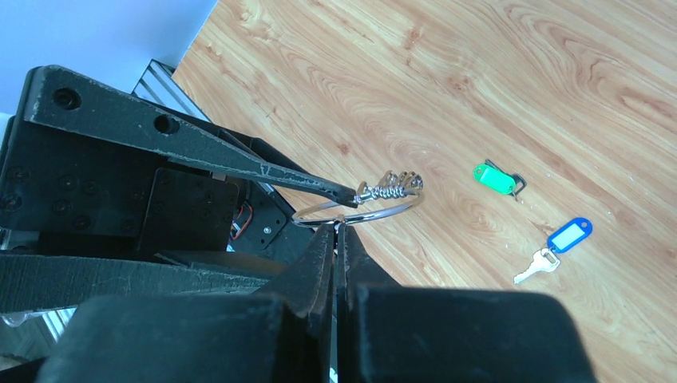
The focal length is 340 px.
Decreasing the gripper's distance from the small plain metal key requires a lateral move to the right.
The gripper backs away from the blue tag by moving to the left.
